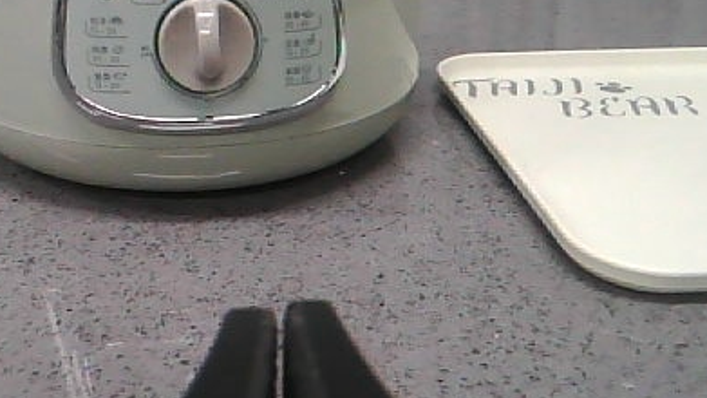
Prompt: from the fingertips, is the pot at (174, 18) under 100 millimeters away
Yes or no?
Response: No.

Prompt: The cream-white rectangular plastic tray at (684, 169): how far in front of the fingers, along the direction the hand points?
Response: Around 296 millimeters.

Prompt: The cream-white rectangular plastic tray at (684, 169), left of the hand or right of it?
Response: Right.

